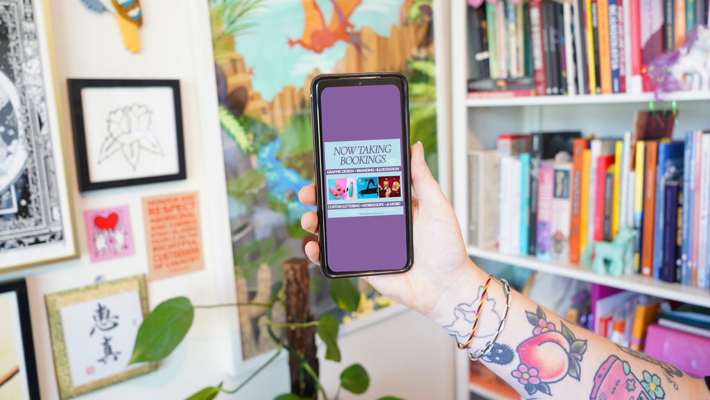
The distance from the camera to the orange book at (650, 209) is 35.4 inches.
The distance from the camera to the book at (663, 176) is 34.5 inches.
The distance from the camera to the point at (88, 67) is 28.9 inches.
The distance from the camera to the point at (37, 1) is 26.5 inches.
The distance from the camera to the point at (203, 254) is 34.2 inches.
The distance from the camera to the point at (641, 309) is 37.8 inches.
